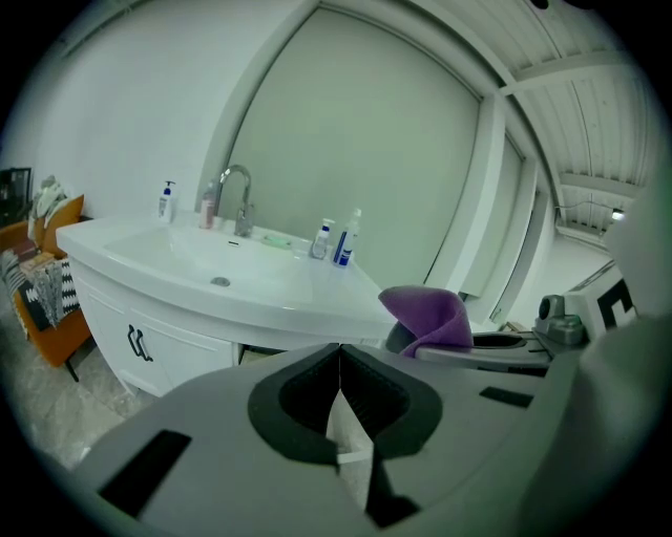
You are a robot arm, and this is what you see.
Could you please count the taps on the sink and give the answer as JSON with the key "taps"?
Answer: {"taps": 1}
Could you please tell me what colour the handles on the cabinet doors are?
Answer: The cabinet door handles are black.
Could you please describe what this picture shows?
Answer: A gripper is in front of a white sink cabinet with a curved tap and several bottles, with a purple cloth to the right and an orange chair to the left.
Work out how far the cloth at <431, 315> is from the camera's viewpoint.
Answer: From where the picture was taken, the cloth at <431, 315> is about 4.8 inches away.
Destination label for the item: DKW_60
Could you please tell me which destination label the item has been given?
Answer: It is DKW_60.
